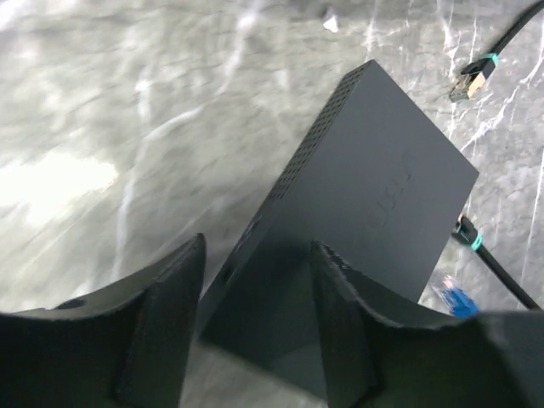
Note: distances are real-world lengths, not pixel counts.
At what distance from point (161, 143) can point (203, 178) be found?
0.025 meters

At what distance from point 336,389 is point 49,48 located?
0.546 ft

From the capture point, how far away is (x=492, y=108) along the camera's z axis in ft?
0.793

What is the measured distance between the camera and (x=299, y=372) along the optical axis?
15.6 cm

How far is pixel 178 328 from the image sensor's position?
10.7 centimetres

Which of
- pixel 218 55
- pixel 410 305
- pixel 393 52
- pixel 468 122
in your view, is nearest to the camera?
pixel 410 305

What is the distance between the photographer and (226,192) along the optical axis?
6.53 inches

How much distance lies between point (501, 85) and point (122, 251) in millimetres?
281

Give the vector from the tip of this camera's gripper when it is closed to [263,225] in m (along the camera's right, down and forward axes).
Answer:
(0.002, -0.009, 0.004)

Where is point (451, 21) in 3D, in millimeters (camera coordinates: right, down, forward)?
(124, -126, 225)

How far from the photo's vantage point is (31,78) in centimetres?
13.4

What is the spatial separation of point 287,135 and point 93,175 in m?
0.096

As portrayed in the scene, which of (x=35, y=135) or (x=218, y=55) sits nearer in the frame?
(x=35, y=135)

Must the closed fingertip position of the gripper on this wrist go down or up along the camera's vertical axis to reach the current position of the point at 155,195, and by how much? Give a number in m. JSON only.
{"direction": "up", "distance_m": 0.023}

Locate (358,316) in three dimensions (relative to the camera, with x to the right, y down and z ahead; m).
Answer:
(0.019, 0.024, 0.071)

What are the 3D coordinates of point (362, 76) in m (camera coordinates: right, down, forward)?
(0.046, -0.065, 0.167)

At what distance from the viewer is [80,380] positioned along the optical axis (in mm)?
58

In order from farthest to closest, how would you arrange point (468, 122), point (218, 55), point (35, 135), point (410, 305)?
point (468, 122), point (218, 55), point (35, 135), point (410, 305)

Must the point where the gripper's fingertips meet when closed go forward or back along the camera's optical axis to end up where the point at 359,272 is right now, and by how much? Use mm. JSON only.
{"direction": "back", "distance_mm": 45}

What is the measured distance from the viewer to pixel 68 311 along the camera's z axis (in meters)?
0.068

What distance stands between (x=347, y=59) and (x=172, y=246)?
0.469 feet

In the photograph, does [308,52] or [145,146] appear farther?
[308,52]

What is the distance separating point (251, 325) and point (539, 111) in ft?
0.929

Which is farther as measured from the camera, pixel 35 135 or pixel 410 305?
pixel 35 135

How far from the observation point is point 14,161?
0.132 meters

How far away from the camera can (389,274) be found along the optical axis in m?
0.175

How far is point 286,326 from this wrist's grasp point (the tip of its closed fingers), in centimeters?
4.0
